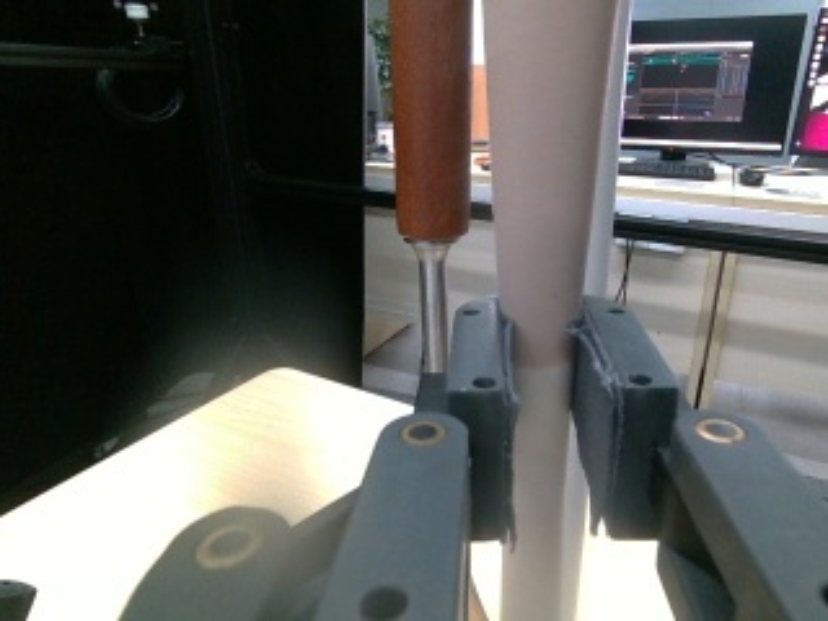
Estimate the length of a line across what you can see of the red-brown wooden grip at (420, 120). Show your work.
Real span ≈ 2.1 cm
Endpoints: (394, 120), (469, 120)
Apparent span = 469 - 394 = 75 px
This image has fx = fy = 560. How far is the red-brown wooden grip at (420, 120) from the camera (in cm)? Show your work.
Depth = focal length · real span / apparent span = 560 · 2.1 / 75 = 15.7 cm
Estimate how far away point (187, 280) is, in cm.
143.8
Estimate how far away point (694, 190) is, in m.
1.337
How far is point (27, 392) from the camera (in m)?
1.152
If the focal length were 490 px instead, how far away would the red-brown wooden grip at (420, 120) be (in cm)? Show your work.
Depth = focal length · real span / apparent span = 490 · 2.1 / 75 = 13.7 cm
